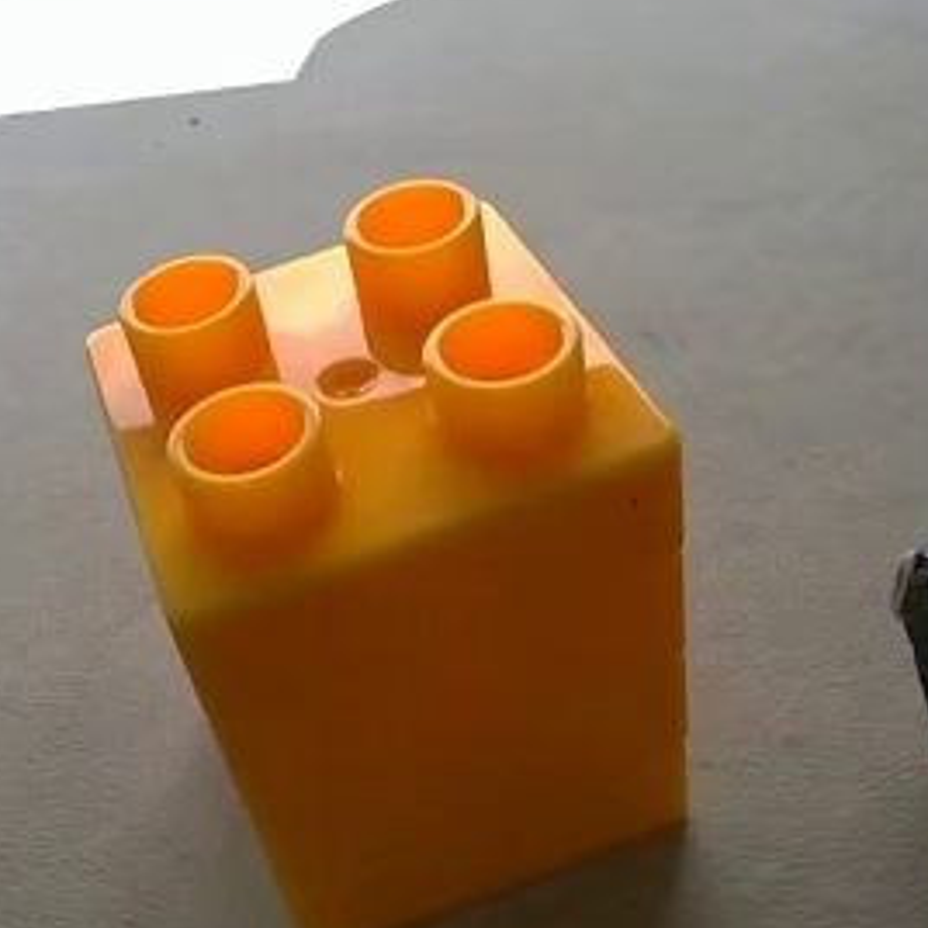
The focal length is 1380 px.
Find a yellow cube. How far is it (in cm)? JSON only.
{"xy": [410, 483], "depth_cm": 8.4}
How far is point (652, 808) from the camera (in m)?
0.104
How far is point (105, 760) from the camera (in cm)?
12.2
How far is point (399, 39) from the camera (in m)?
0.208
